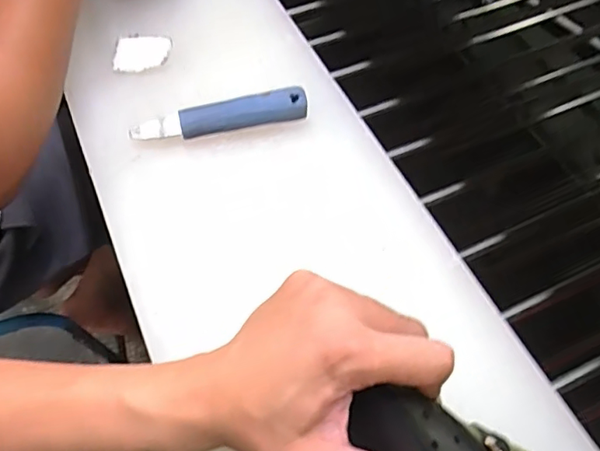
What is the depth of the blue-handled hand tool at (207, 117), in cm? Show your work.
Edges: (129, 132), (307, 101)
Actual size across the line of sight: about 16.3 cm
Size in the image = sqrt((307 - 129)^2 + (132 - 101)^2) = 181 px
Focal length: about 550 px
Distance from the camera = focal length * actual size / size in the image = 550 * 16.3 / 181 = 49.5 cm
